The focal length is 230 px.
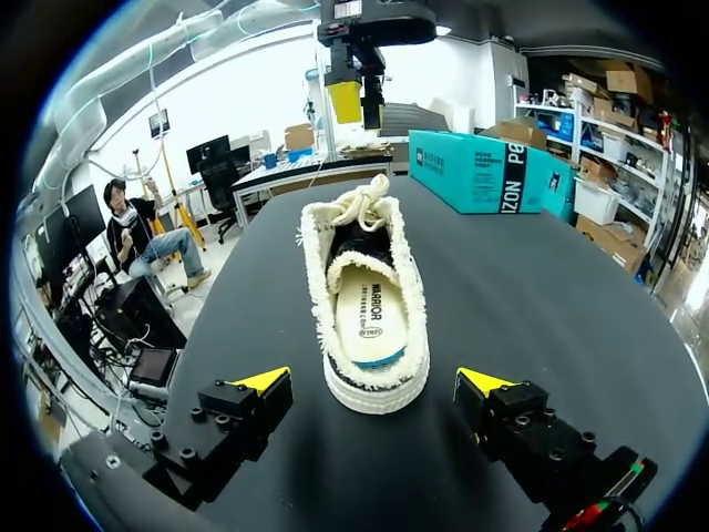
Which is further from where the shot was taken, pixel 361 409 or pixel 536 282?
pixel 536 282

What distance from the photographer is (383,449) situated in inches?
4.84

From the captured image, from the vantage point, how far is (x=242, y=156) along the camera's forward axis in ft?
7.33

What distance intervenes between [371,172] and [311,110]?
50.90 inches

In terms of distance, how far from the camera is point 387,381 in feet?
0.39

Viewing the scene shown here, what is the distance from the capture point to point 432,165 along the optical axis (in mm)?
472

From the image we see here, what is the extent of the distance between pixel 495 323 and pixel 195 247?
7.205 ft

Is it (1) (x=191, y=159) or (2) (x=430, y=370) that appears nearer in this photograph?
(2) (x=430, y=370)

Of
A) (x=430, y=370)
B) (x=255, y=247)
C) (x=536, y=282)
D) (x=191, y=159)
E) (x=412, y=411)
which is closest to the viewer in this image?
(x=412, y=411)

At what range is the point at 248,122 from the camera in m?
2.22

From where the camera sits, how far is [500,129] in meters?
1.51

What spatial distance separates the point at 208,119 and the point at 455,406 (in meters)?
3.73

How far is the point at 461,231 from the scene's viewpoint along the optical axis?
0.35 meters

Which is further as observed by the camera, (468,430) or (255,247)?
(255,247)

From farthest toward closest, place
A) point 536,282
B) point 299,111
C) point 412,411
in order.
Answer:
point 299,111
point 536,282
point 412,411

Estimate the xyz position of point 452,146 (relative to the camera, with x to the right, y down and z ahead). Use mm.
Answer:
(153, -251, 360)

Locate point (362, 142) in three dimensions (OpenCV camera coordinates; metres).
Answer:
(-0.044, -0.883, 1.282)

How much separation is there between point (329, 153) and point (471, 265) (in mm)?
1188

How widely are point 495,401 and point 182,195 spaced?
3380 mm

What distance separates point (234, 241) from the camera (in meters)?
2.33

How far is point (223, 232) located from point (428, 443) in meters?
2.93

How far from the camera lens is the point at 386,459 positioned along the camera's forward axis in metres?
0.12

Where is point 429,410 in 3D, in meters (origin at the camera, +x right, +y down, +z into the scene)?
(0.042, 0.090, 0.142)
